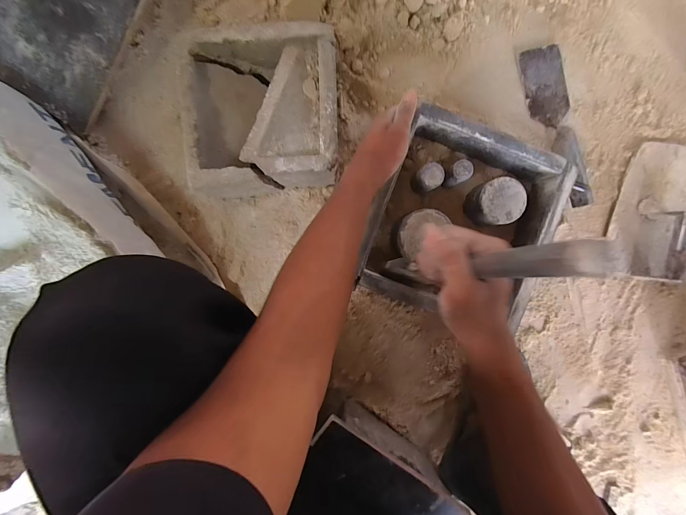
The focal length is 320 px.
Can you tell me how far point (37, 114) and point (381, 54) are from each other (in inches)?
19.81

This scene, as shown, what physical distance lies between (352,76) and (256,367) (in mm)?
459

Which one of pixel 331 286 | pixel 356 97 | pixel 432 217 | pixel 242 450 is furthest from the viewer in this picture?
pixel 356 97

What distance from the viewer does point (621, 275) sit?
53.3 cm

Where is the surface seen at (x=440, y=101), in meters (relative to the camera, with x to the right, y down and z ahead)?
(0.158, -0.251, 0.510)

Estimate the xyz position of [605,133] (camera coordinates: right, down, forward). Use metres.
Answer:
(0.429, -0.203, 0.517)

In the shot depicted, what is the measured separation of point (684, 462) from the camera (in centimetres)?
57.7

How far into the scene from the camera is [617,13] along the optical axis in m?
0.51

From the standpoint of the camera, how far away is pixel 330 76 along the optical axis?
409 millimetres

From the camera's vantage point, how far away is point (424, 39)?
0.49 m

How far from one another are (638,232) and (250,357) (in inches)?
25.60

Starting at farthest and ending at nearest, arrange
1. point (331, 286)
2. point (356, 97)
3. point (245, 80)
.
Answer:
1. point (356, 97)
2. point (245, 80)
3. point (331, 286)

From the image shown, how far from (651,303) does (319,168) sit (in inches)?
23.96

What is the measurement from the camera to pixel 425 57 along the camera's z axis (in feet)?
1.65

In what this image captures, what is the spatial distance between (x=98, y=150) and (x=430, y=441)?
2.419 ft

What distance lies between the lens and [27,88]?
45.1 cm

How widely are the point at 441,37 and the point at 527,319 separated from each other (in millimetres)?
483

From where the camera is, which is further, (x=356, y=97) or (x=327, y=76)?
(x=356, y=97)

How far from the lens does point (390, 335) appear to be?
0.55m

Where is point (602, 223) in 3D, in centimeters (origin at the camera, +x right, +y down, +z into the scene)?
(43.1, -5.6, 52.6)

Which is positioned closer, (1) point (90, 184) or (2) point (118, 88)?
(1) point (90, 184)

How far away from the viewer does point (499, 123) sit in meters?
0.52

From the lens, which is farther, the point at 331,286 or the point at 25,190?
the point at 25,190
